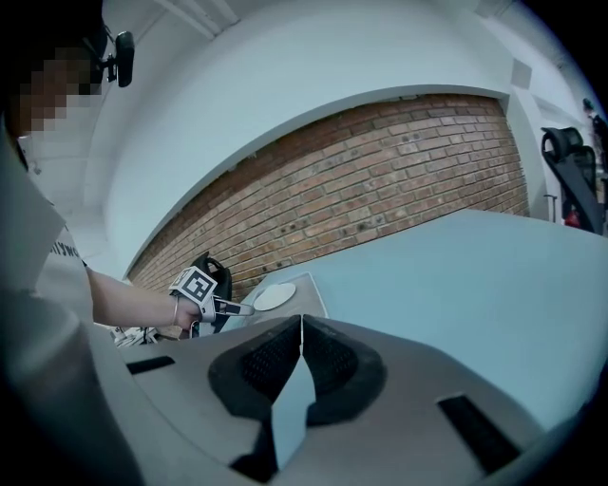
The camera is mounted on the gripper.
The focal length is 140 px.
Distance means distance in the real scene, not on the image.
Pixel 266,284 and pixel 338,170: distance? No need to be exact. 68cm
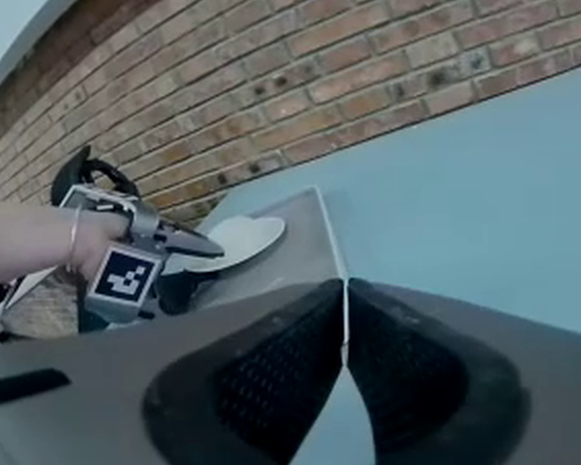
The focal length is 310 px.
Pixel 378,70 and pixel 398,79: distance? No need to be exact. 5cm
